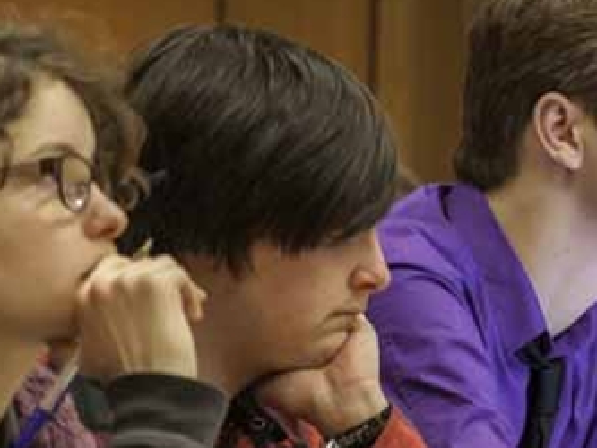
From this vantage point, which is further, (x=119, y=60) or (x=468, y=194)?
(x=468, y=194)

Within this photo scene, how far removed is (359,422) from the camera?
4.08m

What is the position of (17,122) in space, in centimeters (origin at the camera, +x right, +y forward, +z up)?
(-21, 315, 8)

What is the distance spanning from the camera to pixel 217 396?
3174 mm

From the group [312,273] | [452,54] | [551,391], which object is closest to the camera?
[312,273]

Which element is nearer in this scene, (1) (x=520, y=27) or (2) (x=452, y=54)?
(1) (x=520, y=27)

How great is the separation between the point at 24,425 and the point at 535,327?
165 centimetres

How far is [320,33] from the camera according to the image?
485 inches

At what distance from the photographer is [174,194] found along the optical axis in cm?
387

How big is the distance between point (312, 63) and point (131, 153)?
59 centimetres

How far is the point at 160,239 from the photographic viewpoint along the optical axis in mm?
3906

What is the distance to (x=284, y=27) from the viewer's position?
1233cm

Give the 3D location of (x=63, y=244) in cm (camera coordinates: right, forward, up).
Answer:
(-18, 317, -2)

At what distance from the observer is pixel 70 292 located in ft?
10.5

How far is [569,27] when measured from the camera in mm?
5122

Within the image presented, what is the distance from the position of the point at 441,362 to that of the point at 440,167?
337 inches

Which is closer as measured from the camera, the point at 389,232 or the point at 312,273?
the point at 312,273

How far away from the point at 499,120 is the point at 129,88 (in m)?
1.28

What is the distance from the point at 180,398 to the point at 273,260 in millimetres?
701

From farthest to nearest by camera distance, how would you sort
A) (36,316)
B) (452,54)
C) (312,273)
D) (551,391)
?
(452,54)
(551,391)
(312,273)
(36,316)

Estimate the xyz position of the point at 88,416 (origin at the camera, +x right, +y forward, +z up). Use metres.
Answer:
(-0.19, 3.81, -0.17)

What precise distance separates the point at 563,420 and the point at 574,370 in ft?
0.28

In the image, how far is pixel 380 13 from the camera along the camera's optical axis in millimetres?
12367
